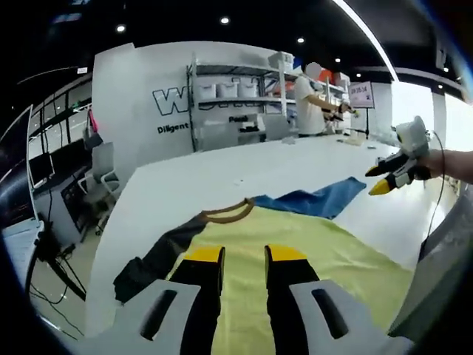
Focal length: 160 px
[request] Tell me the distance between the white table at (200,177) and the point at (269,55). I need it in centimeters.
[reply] approx. 364.7 cm
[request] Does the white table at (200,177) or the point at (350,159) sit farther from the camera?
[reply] the point at (350,159)
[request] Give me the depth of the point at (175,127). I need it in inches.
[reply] approx. 93.5 in
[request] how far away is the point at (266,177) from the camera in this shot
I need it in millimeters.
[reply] approx. 578 mm
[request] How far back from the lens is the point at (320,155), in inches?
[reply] approx. 32.0 in
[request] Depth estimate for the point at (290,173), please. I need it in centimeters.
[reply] approx. 59.1 cm
